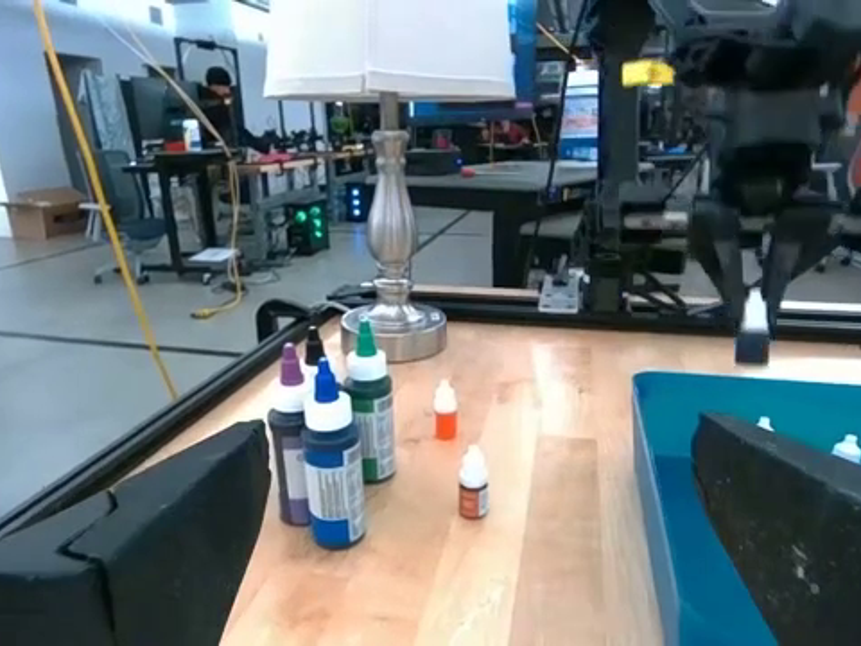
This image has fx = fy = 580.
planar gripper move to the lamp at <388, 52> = Left by 0.040m and up by 0.106m.
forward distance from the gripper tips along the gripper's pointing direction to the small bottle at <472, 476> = 0.230m.
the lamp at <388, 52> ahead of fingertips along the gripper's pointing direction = 0.425m.
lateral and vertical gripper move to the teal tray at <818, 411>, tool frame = Right by 0.262m and down by 0.134m.
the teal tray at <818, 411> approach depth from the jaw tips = 0.258m.
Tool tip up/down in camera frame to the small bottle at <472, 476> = Down.
